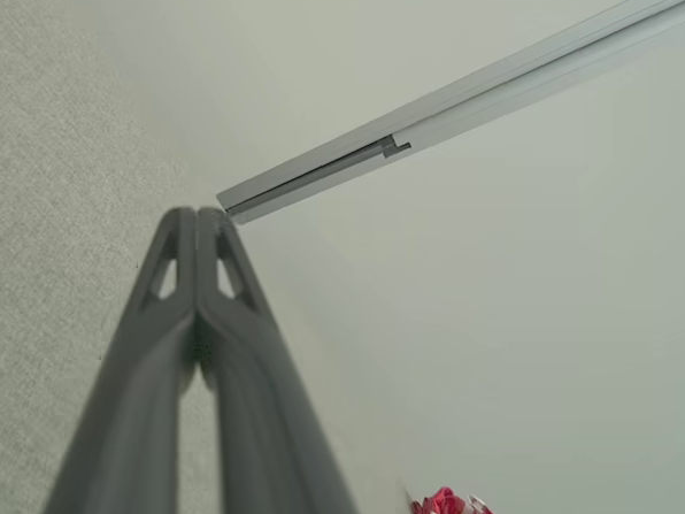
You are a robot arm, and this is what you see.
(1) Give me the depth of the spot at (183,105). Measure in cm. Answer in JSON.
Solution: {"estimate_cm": 68.6}
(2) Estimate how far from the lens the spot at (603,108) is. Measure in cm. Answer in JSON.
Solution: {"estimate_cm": 72.6}
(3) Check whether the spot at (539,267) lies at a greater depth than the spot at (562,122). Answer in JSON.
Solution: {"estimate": true}
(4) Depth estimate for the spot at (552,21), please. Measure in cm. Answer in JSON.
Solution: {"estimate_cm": 65.9}
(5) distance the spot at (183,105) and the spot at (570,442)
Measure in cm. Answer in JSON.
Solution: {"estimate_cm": 83.4}
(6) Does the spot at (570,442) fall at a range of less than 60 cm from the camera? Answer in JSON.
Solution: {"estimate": false}
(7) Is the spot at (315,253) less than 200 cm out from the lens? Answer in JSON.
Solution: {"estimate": true}
